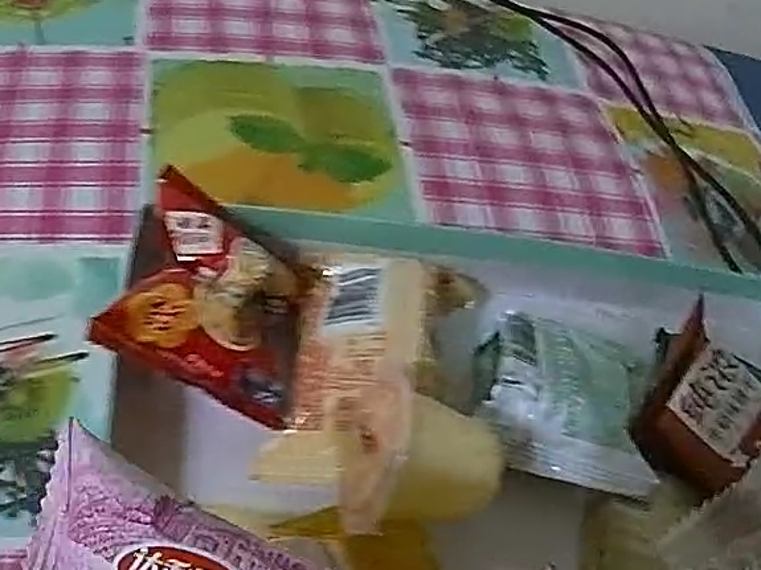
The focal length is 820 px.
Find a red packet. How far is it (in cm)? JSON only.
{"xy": [211, 308], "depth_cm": 24.4}
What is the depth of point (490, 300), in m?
0.32
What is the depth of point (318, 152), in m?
0.35
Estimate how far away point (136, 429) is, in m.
0.27
